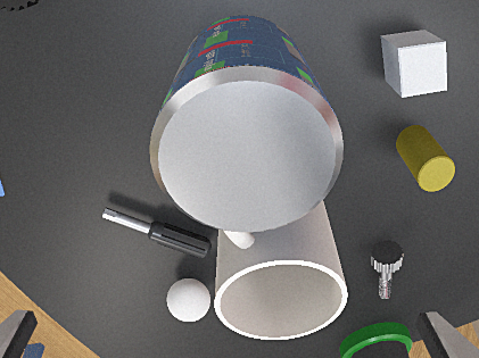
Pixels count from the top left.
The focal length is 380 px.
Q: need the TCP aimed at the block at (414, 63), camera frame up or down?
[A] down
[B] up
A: [B] up
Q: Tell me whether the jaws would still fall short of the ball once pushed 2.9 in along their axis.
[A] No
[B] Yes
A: [B] Yes
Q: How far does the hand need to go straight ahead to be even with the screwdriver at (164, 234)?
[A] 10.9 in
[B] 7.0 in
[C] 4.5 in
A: [B] 7.0 in
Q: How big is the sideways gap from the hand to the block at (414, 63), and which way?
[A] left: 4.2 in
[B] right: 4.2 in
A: [B] right: 4.2 in
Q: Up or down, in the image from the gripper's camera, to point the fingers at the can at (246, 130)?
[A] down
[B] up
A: [B] up
